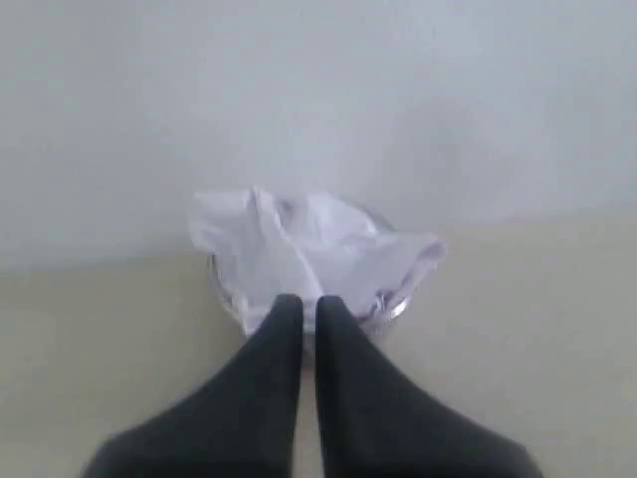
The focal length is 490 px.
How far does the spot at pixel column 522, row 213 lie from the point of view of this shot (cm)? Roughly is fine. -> That's 74 cm.
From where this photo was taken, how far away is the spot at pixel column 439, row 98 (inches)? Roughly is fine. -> Its depth is about 25 in.
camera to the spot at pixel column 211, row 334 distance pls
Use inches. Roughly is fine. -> I'd estimate 20 in.
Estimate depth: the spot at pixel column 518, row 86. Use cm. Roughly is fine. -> Estimated at 64 cm.
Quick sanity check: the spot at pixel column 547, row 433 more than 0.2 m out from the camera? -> Yep.
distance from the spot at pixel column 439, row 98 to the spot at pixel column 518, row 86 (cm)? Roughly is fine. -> 10 cm
